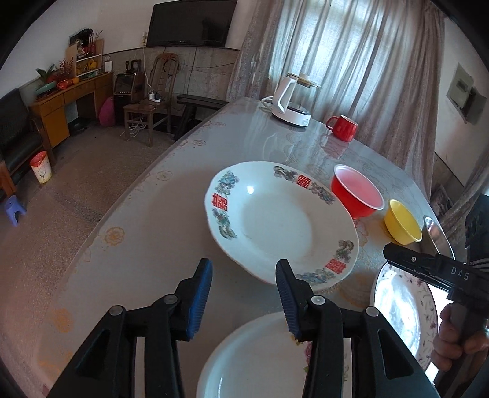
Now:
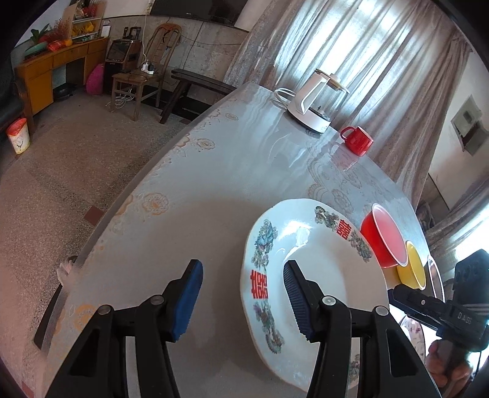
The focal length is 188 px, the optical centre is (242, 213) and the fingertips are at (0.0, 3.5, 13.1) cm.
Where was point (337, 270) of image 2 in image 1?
[302, 210]
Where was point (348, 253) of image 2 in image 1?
[311, 198]
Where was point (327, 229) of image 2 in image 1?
[287, 181]
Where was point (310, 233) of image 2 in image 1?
[272, 184]
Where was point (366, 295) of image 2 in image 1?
[333, 232]
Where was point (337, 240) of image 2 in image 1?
[299, 189]
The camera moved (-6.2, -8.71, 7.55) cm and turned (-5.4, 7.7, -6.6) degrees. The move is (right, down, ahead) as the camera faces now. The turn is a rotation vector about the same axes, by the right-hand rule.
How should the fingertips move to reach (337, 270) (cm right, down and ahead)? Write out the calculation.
Match in image 1: (302, 210)
Lens distortion: too large to triangulate
Depth by eye ≈ 19.7 cm
Right of the camera ≈ 11.3 cm
Down from the camera ≈ 6.8 cm
Offset = (right, down, depth) − fingertips = (11.3, 6.8, 19.7) − (0.0, 3.5, 13.1) = (11.3, 3.3, 6.6) cm
Would closing now pinch that exact spot? no
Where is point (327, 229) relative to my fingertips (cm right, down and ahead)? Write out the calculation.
Match in image 1: (287, 181)
Lens distortion: small
Without the rotation = (287, 181) rotated by (5.4, -7.7, 6.6) degrees = (266, 167)
Shift in y = 167 − 229 = -62 px
Pixels from centre = 167 − 213 = -46 px
Depth = (focal length × move down − pixels from centre × move ahead) ÷ shift = (188 × (-8.71) − (-46) × 7.55) ÷ (-62) = (-1637.48 − (-347.3)) ÷ (-62) = -1290.18 ÷ (-62) = 20.8 cm
Right of the camera ≈ 10.1 cm
Down from the camera ≈ 1.9 cm
Offset = (right, down, depth) − fingertips = (10.1, 1.9, 20.8) − (0.0, 3.5, 13.1) = (10.1, -1.6, 7.7) cm
Would closing now pinch that exact spot? no
